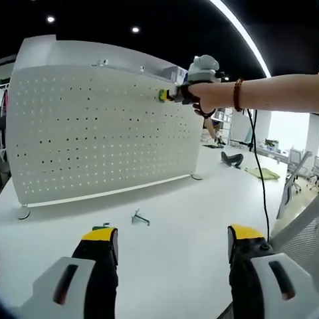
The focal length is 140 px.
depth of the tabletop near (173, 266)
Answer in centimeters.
20.0 centimetres

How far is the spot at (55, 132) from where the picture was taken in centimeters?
27.6 centimetres

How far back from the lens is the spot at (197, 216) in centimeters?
35.4 centimetres

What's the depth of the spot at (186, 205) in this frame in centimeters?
40.9 centimetres

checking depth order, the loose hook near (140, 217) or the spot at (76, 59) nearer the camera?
the loose hook near (140, 217)

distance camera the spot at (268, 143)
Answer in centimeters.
303.3 centimetres

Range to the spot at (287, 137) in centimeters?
349.6 centimetres

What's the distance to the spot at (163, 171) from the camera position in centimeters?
53.6 centimetres

